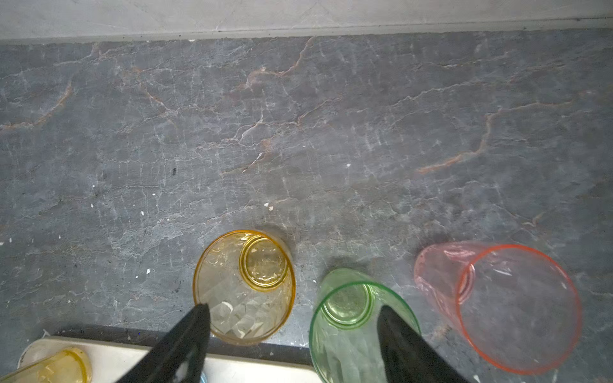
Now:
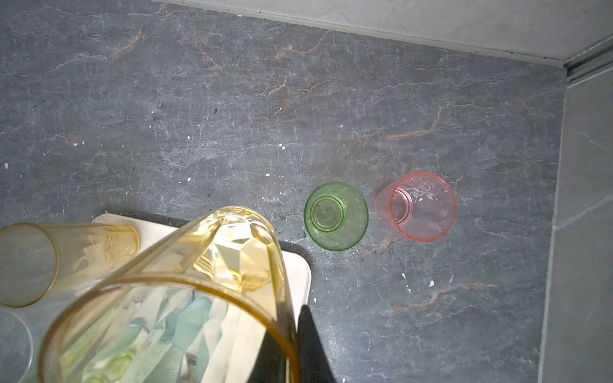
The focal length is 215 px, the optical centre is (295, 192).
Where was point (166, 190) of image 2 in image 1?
[120, 290]
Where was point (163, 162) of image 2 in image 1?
[113, 252]
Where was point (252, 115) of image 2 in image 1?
[223, 169]
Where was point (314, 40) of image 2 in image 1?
[294, 54]
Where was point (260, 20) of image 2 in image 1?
[219, 42]
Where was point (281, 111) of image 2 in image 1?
[261, 157]
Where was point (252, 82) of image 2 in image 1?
[218, 125]
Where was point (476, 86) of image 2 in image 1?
[537, 76]
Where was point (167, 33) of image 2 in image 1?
[103, 81]
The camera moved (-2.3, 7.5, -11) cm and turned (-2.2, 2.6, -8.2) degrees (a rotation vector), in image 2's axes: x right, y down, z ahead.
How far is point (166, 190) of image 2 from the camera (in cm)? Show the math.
Match in image 1: (120, 290)
Lens distortion: small
Without the rotation = (120, 290) rotated by (2.2, -2.6, 8.2) degrees = (94, 257)
Shift in x = 94 − 166 = -72 px
Pixels from centre = 94 − 295 = -201 px
Depth = (focal length × move right − pixels from centre × move ahead) / shift = (215 × (-2.3) − (-201) × (-11)) / (-72) = (-494.5 − 2211) / (-72) = -2705.5 / (-72) = 37.6 cm
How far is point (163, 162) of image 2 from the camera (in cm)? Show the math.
Match in image 1: (113, 252)
Lens distortion: small
Without the rotation = (113, 252) rotated by (2.2, -2.6, 8.2) degrees = (91, 217)
Shift in x = 91 − 163 = -72 px
Pixels from centre = 91 − 295 = -204 px
Depth = (focal length × move right − pixels from centre × move ahead) / shift = (215 × (-2.3) − (-204) × (-11)) / (-72) = (-494.5 − 2244) / (-72) = -2738.5 / (-72) = 38.0 cm
